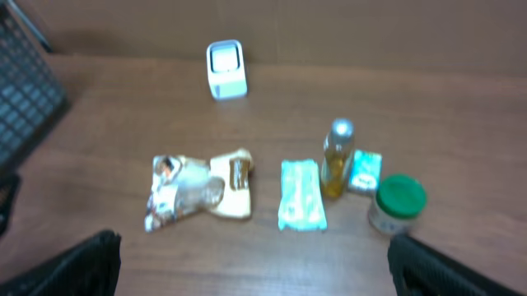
The teal packet near (x=300, y=210) is at a depth of 453 millimetres.
Laterally, the teal packet near (x=300, y=210) lies away from the gripper tips by 66 millimetres to the right.
